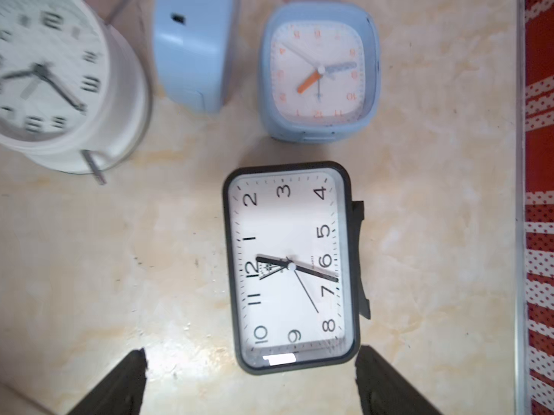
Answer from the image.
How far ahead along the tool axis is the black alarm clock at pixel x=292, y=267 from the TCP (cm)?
9.9cm.
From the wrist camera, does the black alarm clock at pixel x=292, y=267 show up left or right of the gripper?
Right.
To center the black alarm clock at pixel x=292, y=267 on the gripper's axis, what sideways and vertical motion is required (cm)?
Right: 3.4cm, down: 2.7cm.
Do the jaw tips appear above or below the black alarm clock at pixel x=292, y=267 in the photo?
Below.
